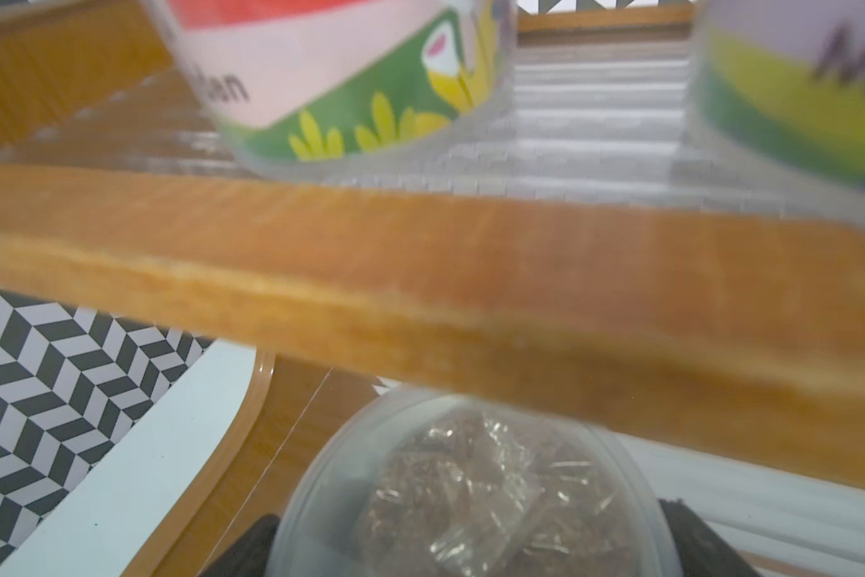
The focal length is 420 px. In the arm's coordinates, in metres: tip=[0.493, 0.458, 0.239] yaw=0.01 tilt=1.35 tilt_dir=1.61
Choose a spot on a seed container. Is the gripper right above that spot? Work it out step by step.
Seed container: pixel (470, 511)
Going straight down, the gripper lands at: (463, 524)
Gap right in the picture ≈ 0.002 m
Gap up in the picture ≈ -0.004 m
Picture right, in the arm's axes = (cos(yaw), sin(yaw)) = (cos(0.01), sin(0.01)) = (1.000, 0.010)
Picture up, in the arm's axes = (-sin(yaw), cos(yaw)) = (-0.010, 1.000)
Move = gap right · picture right + gap up · picture up = 0.002 · (1.000, 0.010) + (-0.004) · (-0.010, 1.000) = (0.002, -0.004) m
Target = tip + move = (0.493, 0.458) + (0.002, -0.004) = (0.495, 0.454) m
Distance to move = √(0.002² + (-0.004)²) = 0.004 m
Lined up (within 0.02 m)? 0.004 < 0.02, so yes
